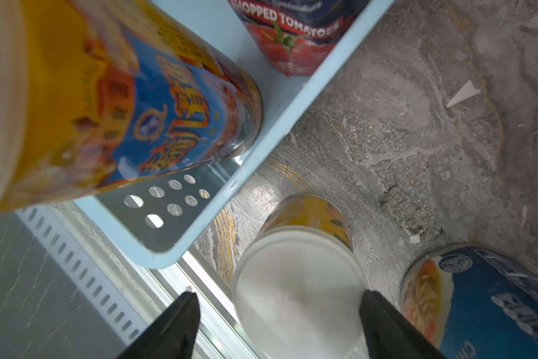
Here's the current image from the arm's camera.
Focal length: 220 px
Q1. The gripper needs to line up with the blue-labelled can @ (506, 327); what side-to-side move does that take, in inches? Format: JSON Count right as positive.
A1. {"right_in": 3.8}

